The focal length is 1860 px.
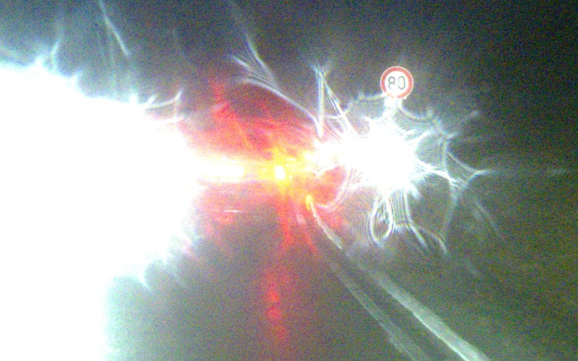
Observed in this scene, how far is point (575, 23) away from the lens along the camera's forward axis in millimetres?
35814

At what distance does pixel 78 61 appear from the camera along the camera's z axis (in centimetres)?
7707

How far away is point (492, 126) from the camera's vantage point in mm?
33151

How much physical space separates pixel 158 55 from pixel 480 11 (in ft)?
33.9

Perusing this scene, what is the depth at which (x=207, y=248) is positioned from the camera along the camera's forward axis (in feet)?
80.4

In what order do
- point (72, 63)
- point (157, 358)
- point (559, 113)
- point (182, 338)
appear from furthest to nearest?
1. point (72, 63)
2. point (559, 113)
3. point (182, 338)
4. point (157, 358)

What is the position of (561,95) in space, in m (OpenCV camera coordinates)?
(5.02, -1.55, 34.53)

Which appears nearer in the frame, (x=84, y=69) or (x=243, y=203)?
(x=243, y=203)

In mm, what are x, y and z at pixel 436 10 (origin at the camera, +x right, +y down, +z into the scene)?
(2614, -3000, 33120)

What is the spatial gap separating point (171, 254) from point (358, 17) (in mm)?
9891

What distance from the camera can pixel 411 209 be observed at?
109 feet

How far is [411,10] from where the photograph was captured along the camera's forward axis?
109 ft

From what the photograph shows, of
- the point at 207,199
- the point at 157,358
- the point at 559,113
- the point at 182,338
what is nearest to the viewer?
the point at 157,358

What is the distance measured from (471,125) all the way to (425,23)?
6.52 ft

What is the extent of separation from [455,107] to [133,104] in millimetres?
10207

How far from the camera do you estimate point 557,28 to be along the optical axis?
3302 centimetres

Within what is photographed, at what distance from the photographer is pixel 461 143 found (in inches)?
1307

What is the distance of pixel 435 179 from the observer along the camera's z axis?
1309 inches

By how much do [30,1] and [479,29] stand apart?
38.9 metres

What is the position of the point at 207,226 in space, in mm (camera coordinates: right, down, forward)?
(-1064, 609, 24419)

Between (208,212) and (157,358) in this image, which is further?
(208,212)

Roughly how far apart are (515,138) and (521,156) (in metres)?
0.33
